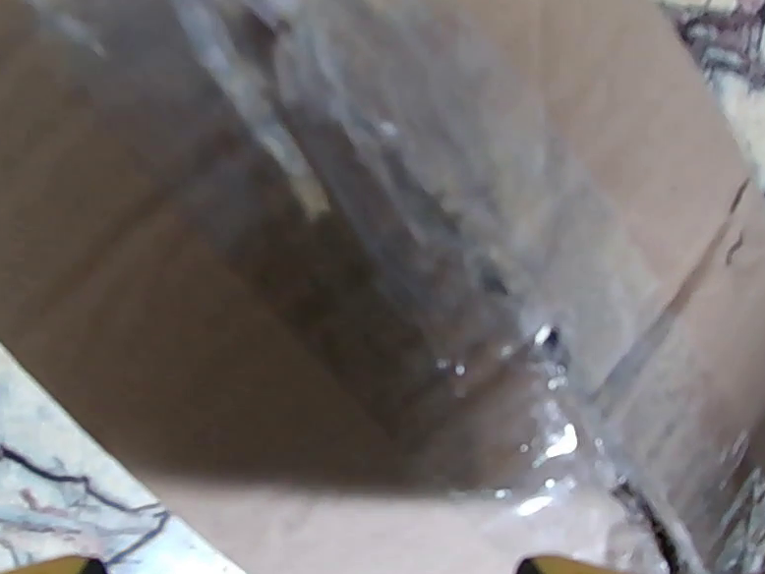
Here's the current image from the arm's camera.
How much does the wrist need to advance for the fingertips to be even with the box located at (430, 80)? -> 3.6 centimeters
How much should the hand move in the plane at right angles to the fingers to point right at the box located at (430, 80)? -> 2.4 centimeters right and 6.4 centimeters up
